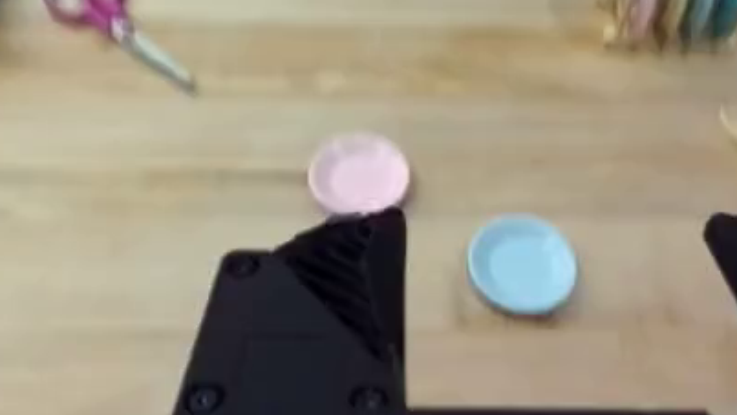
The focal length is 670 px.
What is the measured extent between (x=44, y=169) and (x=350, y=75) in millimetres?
261

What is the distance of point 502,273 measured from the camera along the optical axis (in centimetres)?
48.3

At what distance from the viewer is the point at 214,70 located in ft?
1.978

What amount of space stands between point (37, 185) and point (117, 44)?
0.161 metres

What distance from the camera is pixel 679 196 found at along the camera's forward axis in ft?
1.720

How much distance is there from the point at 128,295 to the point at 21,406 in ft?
0.301

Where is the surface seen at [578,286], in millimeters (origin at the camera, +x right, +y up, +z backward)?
(154, -57, -481)

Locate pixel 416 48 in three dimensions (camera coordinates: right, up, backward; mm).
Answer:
(45, 150, -619)

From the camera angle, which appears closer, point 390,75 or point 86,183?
point 86,183

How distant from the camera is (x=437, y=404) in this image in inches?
17.18

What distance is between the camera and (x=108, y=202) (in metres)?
0.523

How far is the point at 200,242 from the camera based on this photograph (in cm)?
50.3

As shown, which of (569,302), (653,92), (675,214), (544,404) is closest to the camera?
(544,404)

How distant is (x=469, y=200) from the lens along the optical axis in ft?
1.716

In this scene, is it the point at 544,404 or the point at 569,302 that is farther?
the point at 569,302

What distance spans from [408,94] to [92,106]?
0.270 meters

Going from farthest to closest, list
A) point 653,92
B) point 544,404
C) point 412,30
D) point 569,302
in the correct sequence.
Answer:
point 412,30 → point 653,92 → point 569,302 → point 544,404

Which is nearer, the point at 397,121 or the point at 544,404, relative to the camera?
the point at 544,404

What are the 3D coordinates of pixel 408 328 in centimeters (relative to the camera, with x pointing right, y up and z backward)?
(2.8, -8.4, -46.5)

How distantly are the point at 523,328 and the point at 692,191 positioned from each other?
0.193 meters

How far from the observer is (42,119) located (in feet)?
1.867

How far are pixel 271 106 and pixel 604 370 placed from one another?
13.35 inches

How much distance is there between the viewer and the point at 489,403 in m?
0.436
